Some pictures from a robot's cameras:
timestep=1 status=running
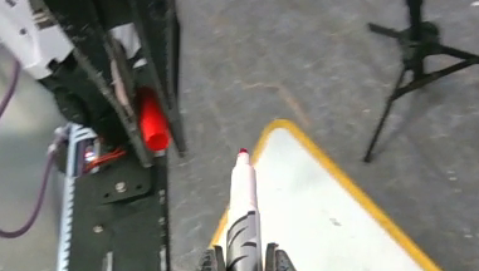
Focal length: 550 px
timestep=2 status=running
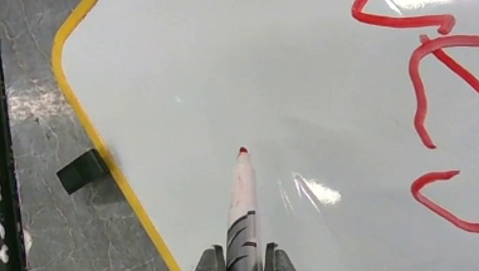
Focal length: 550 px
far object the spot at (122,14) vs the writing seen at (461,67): spot at (122,14)
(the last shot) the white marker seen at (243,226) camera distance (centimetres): 15.1
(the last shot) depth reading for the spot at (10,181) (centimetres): 29.4
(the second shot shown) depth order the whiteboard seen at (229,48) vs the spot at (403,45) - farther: whiteboard seen at (229,48)
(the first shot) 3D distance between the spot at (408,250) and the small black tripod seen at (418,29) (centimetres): 26.9
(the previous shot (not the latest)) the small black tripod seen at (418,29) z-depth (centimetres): 51.3
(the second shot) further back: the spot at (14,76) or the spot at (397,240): spot at (14,76)
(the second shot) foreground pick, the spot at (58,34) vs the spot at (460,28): spot at (460,28)
